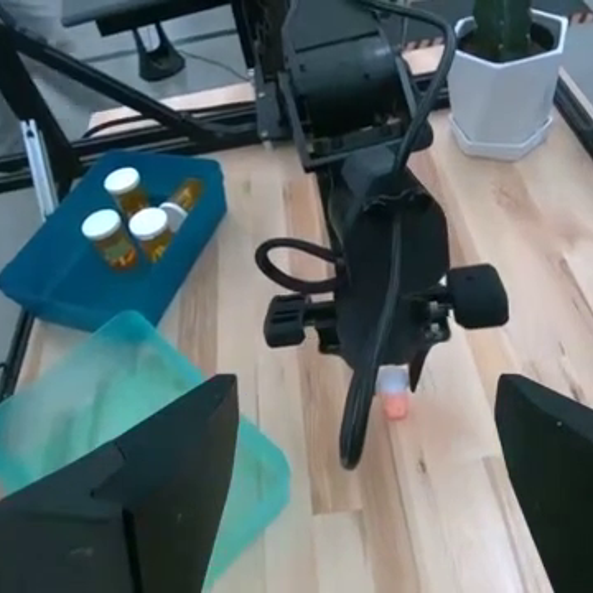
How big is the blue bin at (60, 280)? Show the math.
Actual size ≈ 27.0 cm
Edge pixels: (57, 322), (199, 159)
Size in the image = √((199 − 57)² + (322 − 159)²) = 216 px
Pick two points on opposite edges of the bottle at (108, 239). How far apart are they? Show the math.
Actual size ≈ 7.4 cm
Edge pixels: (96, 213), (121, 268)
Size in the image = √((121 − 96)² + (268 − 213)²) = 60 px
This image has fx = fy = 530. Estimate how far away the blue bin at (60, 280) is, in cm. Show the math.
Depth = focal length × actual size ÷ size in the image = 530 × 27.0 ÷ 216 = 66.2 cm
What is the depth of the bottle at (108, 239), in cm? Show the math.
Depth = focal length × actual size ÷ size in the image = 530 × 7.4 ÷ 60 = 65.4 cm
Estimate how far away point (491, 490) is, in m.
0.456
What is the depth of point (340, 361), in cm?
55.9
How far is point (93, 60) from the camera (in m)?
2.836
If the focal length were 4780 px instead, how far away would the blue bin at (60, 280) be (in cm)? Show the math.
Depth = focal length × actual size ÷ size in the image = 4780 × 27.0 ÷ 216 = 597.5 cm
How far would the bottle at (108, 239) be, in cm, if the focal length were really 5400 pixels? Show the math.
Depth = focal length × actual size ÷ size in the image = 5400 × 7.4 ÷ 60 = 666.0 cm
